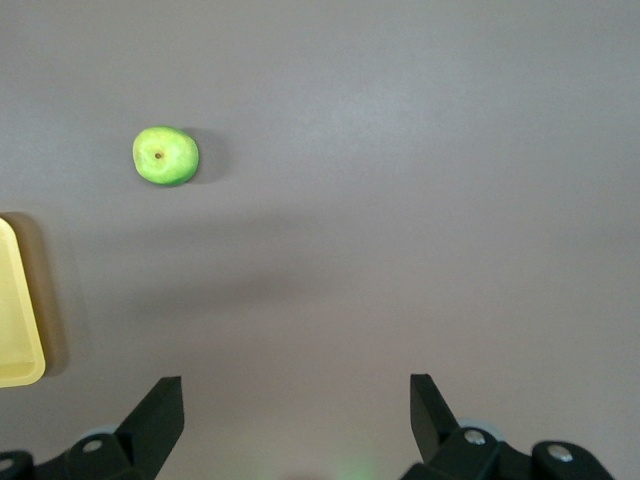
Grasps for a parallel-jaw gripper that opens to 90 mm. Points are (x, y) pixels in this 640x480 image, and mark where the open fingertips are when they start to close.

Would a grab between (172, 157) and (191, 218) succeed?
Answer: No

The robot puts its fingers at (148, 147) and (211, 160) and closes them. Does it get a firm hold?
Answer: No

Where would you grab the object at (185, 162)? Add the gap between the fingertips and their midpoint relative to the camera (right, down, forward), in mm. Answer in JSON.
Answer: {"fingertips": [[168, 121], [169, 189]], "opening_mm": 90, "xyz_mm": [-206, -115, 519]}

